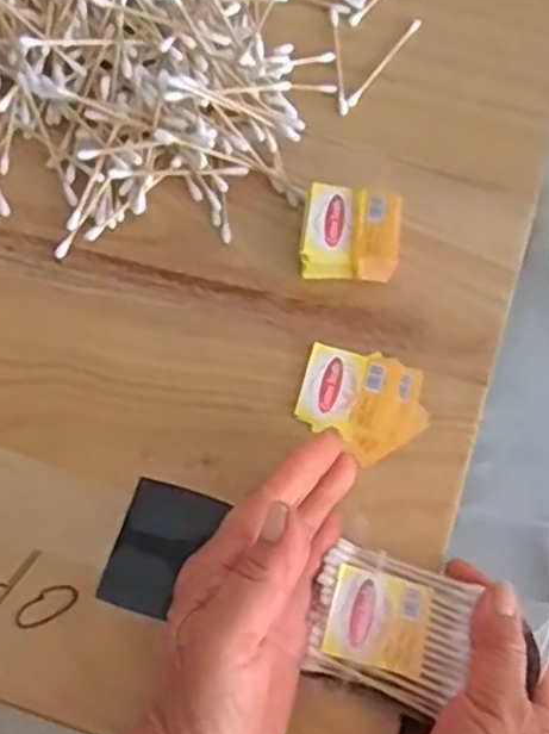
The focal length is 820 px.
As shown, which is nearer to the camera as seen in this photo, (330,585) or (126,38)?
(330,585)

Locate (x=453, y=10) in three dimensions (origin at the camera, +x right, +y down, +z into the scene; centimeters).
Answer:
(10.3, -20.5, 48.0)

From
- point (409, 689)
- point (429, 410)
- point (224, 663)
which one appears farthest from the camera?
point (429, 410)

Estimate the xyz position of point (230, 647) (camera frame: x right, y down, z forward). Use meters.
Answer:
(-0.015, 0.097, 0.277)

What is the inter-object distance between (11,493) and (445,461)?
0.205m

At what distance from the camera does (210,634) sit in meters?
0.280

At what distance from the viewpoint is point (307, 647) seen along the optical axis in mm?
345

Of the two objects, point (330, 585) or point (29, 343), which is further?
point (29, 343)

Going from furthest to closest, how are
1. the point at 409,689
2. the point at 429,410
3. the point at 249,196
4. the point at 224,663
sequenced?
the point at 249,196 → the point at 429,410 → the point at 409,689 → the point at 224,663

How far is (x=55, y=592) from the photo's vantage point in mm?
363

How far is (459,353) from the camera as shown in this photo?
406mm

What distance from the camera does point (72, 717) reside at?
0.345 m

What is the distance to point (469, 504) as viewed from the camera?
42.9 centimetres

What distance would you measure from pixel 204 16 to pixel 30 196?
0.441 ft

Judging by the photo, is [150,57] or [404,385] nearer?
[404,385]

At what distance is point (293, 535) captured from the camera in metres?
0.298

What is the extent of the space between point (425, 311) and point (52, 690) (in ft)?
0.823

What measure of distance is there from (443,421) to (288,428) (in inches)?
2.94

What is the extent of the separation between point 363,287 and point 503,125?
0.125 meters

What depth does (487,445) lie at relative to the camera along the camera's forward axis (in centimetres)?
44.4

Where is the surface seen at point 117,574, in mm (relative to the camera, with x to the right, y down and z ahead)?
(-72, 95, 368)

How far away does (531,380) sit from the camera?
0.456 meters

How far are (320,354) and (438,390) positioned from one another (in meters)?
0.060
